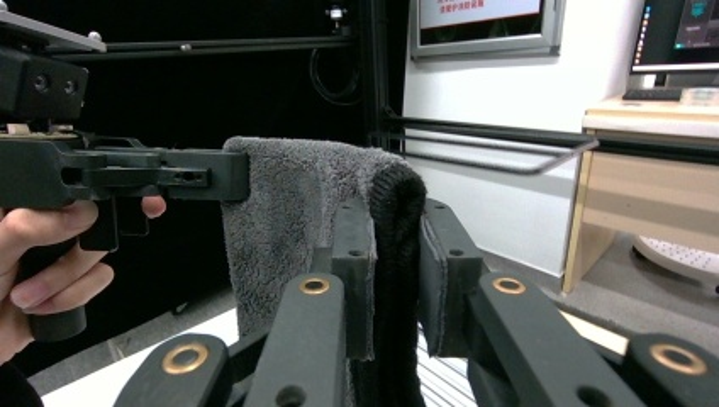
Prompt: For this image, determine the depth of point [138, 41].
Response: 1.012 m

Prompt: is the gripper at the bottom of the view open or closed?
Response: it's mostly closed, with its jaws pinching something between them.

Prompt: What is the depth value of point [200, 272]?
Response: 1.385 m

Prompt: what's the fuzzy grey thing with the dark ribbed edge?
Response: it looks like a grey towel or a similar piece of cloth.

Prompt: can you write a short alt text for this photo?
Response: two black grippers, one of them hand-held, hold a fuzzy grey cloth between them in an office-like room.

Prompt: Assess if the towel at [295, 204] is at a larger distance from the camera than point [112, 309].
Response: No

